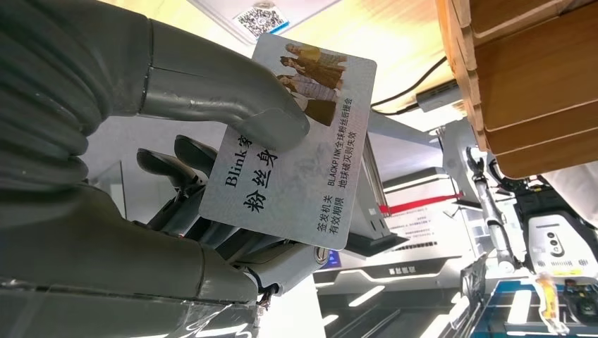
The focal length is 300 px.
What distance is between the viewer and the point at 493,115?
0.181m

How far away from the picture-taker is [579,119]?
0.179m

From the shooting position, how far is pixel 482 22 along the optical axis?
132 mm

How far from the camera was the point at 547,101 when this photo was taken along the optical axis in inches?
6.51

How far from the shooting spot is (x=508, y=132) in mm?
200

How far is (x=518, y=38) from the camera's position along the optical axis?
17.9 cm

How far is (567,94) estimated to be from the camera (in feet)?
0.527

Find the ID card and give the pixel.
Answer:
(293, 170)

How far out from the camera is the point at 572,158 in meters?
0.200
